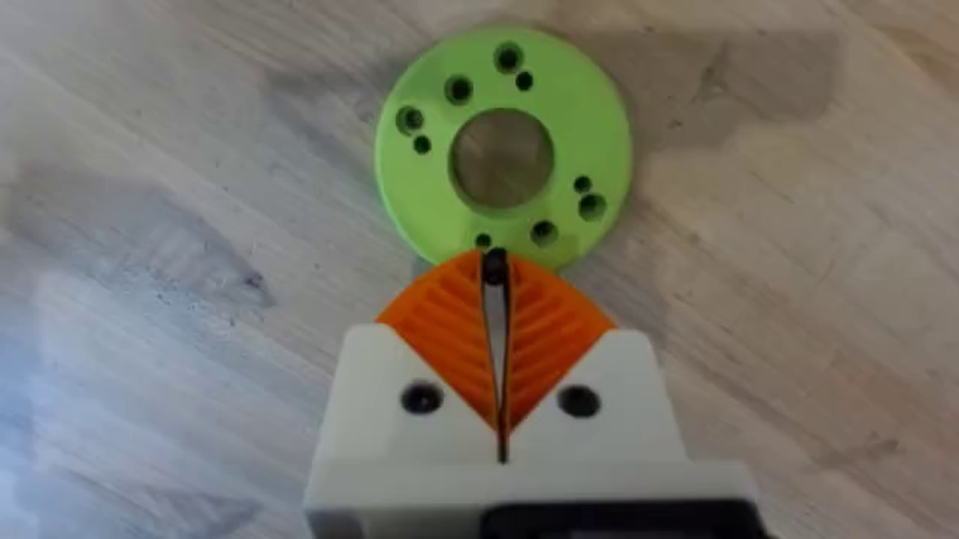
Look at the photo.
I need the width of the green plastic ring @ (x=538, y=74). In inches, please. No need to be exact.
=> The true width of the green plastic ring @ (x=538, y=74) is 3in.
